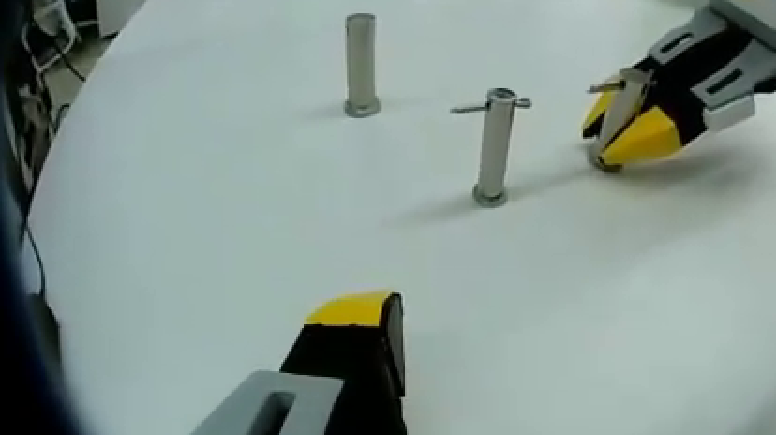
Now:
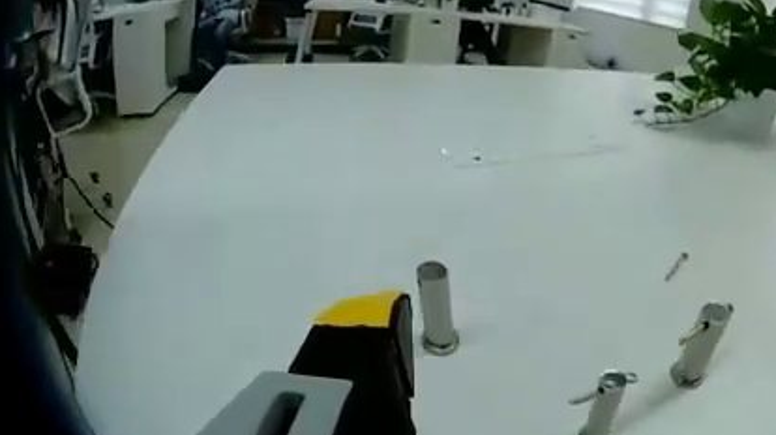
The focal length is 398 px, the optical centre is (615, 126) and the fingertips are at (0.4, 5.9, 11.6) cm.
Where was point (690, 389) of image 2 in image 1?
[606, 173]
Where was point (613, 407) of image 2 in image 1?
[504, 137]
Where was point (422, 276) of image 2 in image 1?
[349, 32]
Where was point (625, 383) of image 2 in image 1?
[514, 103]
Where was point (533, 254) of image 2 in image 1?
[472, 53]
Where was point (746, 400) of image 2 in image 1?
[667, 196]
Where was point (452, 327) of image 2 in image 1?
[374, 93]
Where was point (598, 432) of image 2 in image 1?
[492, 186]
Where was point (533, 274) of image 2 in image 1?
[468, 66]
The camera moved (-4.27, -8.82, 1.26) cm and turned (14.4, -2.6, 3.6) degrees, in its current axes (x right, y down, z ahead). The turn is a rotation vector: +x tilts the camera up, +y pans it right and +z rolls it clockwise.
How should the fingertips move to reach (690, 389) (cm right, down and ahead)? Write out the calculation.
Match in image 1: (606, 173)
Lens distortion: too large to triangulate
Depth ≈ 22.7 cm
Right of the camera ≈ 5.1 cm
Down from the camera ≈ 18.1 cm
Offset = (right, down, depth) − fingertips = (5.1, 18.1, 22.7) − (0.4, 5.9, 11.6) = (4.7, 12.2, 11.1) cm
Is that point where the fingertips would close? no
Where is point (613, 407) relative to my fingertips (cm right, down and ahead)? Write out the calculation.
Match in image 1: (504, 137)
Lens distortion: too large to triangulate
Depth ≈ 16.4 cm
Right of the camera ≈ -0.1 cm
Down from the camera ≈ 14.2 cm
Offset = (right, down, depth) − fingertips = (-0.1, 14.2, 16.4) − (0.4, 5.9, 11.6) = (-0.5, 8.3, 4.8) cm
Is that point where the fingertips would close? no
